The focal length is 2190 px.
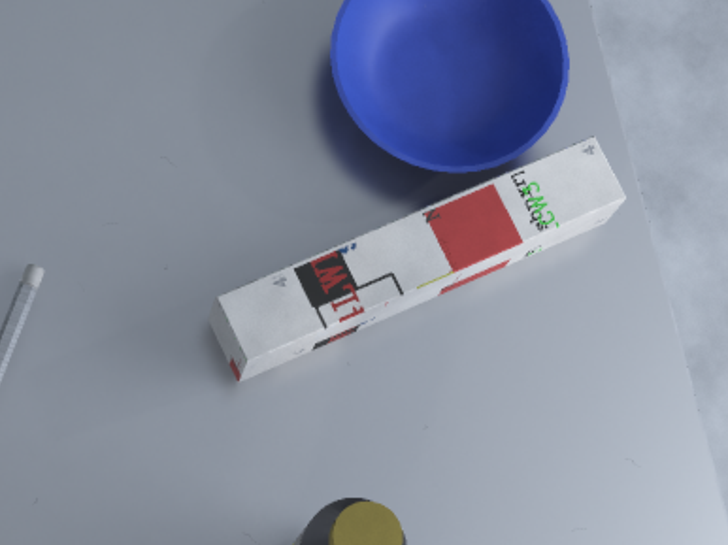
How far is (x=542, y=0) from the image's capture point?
1105 mm

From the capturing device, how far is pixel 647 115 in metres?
1.819

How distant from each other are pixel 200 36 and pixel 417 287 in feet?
0.579

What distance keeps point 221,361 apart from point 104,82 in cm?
15.3

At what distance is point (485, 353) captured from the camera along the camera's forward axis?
1.080m

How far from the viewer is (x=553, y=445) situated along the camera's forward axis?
1.072 metres

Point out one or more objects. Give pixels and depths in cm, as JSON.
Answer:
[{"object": "bowl", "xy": [449, 59], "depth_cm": 111.7}, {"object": "box", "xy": [413, 259], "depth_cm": 104.5}]

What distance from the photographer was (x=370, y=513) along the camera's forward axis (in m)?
0.931

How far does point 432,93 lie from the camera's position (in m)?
1.111

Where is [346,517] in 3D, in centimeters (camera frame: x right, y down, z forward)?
(-0.7, 10.4, 92.9)

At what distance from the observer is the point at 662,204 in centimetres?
179.9

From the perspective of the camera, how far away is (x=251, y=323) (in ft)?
3.357

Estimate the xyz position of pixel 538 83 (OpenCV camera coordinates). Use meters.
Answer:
(0.087, -0.094, 1.107)
